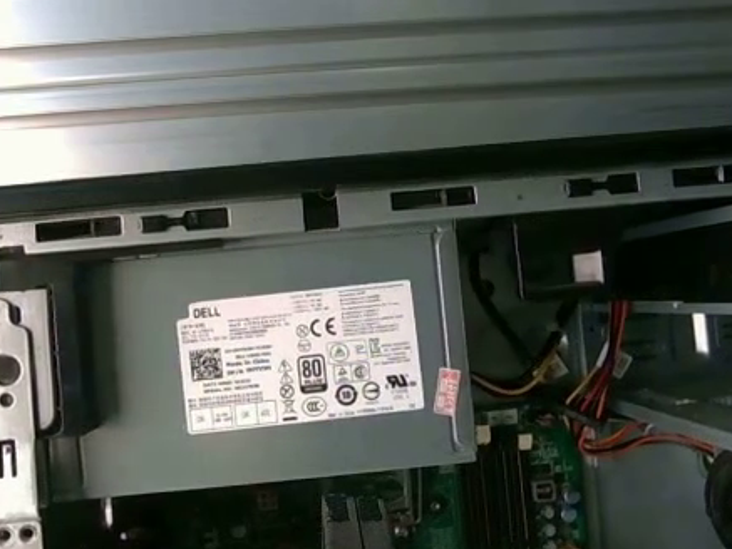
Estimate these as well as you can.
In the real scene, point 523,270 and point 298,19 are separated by 228 millimeters, point to point.
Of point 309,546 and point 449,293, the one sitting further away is point 309,546.
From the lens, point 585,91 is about 396 millimeters away.
